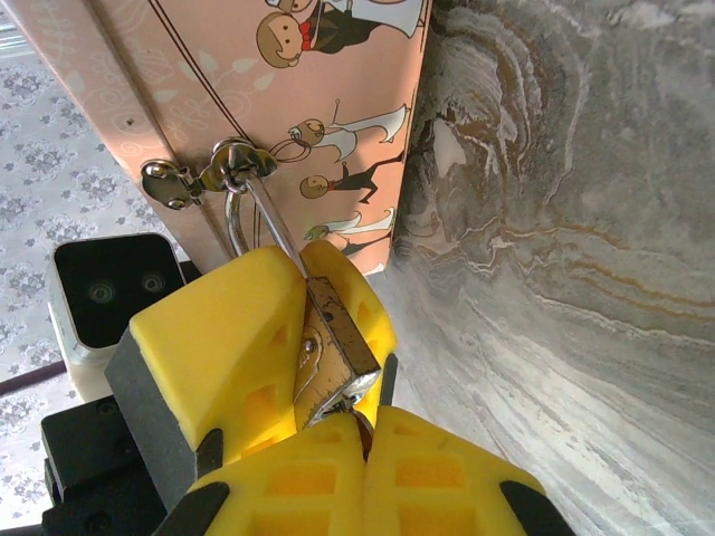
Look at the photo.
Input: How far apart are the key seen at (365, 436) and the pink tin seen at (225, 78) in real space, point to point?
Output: About 8.5 cm
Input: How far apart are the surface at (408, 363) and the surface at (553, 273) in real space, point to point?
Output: About 18.3 cm
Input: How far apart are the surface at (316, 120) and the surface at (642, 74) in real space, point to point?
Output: About 8.0 cm
